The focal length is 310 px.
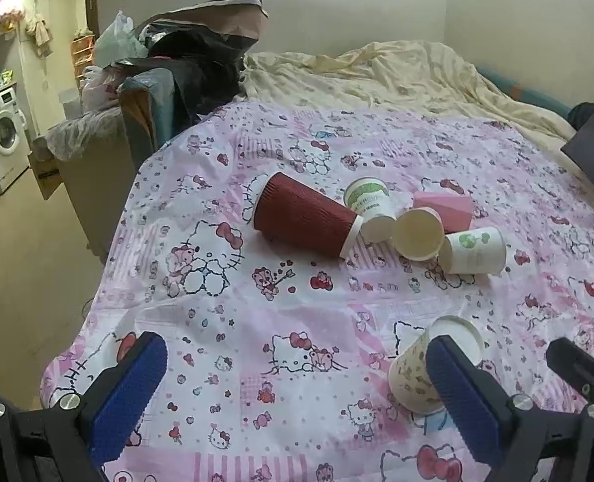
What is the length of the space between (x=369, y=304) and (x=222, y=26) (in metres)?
1.243

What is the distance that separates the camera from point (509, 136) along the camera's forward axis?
0.856m

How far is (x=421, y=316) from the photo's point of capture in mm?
330

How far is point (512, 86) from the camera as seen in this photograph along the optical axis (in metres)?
1.054

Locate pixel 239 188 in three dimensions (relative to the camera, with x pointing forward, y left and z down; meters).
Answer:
(0.495, 0.095, -0.087)

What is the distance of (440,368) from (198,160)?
539mm

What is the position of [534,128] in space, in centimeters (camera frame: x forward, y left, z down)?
(82.3, -87.7, -42.3)

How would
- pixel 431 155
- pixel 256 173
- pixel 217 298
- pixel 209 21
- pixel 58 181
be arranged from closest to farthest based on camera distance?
1. pixel 217 298
2. pixel 256 173
3. pixel 431 155
4. pixel 58 181
5. pixel 209 21

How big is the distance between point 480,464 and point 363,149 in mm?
633

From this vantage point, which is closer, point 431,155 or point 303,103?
point 431,155

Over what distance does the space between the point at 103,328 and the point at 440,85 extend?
1602mm

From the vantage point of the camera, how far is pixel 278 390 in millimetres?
241

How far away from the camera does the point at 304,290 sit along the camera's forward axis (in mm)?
352

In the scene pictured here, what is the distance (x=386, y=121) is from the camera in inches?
33.72

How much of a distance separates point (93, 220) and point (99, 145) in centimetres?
30.7

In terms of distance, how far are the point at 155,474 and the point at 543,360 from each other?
1.331 ft

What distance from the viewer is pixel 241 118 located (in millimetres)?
699

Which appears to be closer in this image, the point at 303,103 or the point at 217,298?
the point at 217,298

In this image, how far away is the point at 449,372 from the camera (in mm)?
90

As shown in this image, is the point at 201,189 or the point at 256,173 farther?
the point at 256,173

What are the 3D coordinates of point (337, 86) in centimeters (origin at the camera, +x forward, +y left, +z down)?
(118.9, -17.2, -66.3)

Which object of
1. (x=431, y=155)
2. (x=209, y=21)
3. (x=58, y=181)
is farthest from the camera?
(x=209, y=21)

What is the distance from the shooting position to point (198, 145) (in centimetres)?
55.2
